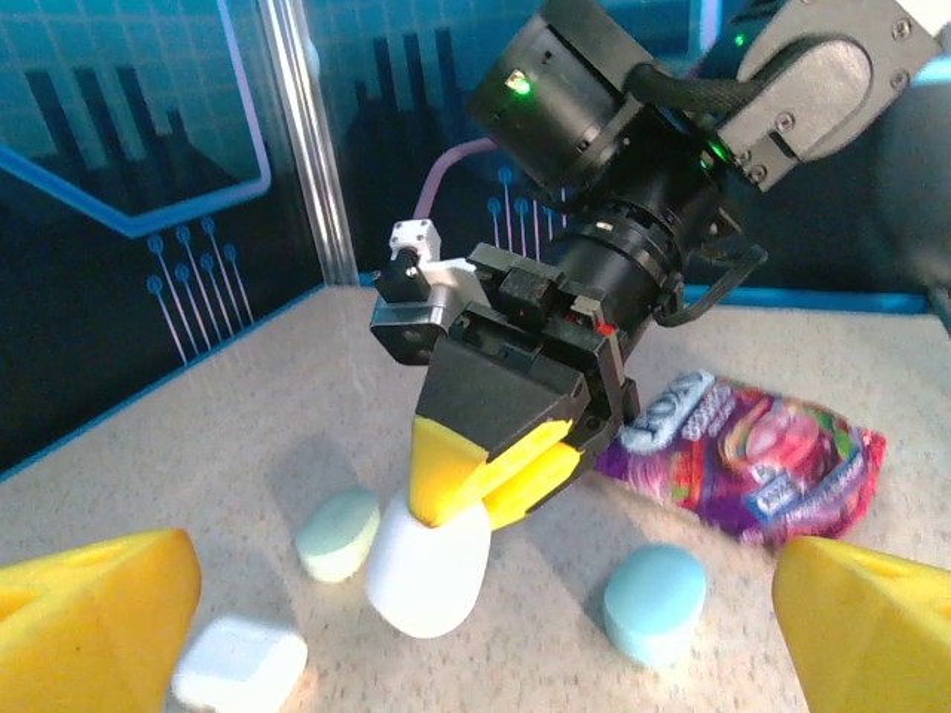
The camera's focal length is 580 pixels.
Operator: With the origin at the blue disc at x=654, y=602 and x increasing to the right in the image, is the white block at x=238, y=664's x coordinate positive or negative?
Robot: negative
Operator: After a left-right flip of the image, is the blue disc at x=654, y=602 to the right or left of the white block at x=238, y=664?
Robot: left
